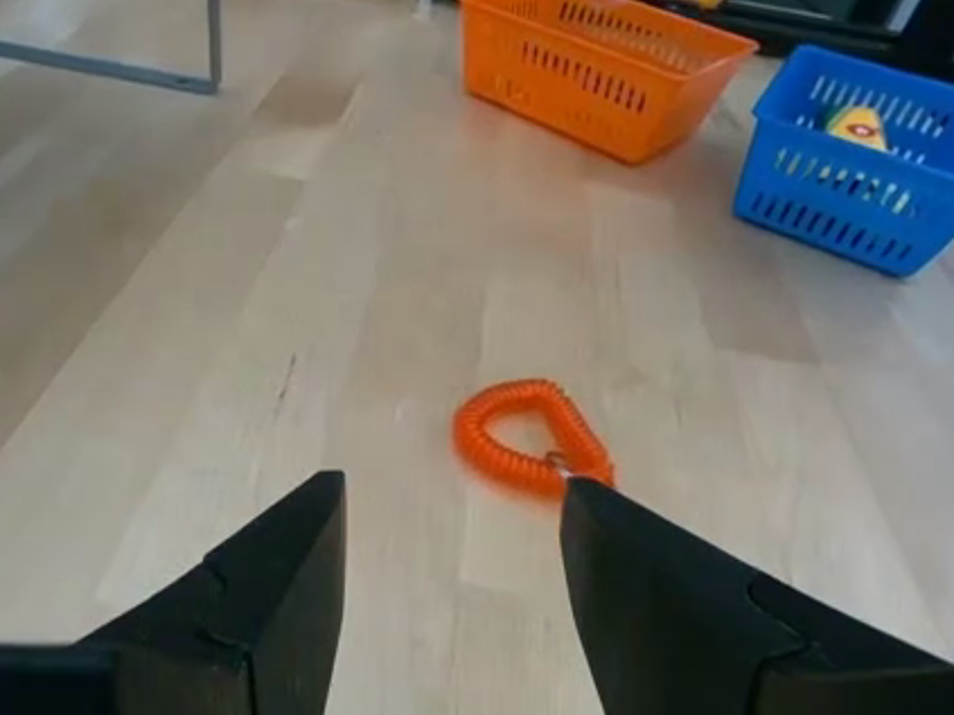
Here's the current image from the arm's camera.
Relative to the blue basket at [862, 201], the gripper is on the left.
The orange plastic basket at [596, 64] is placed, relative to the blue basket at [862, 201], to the left in this shot.
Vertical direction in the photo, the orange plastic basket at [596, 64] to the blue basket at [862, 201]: down.
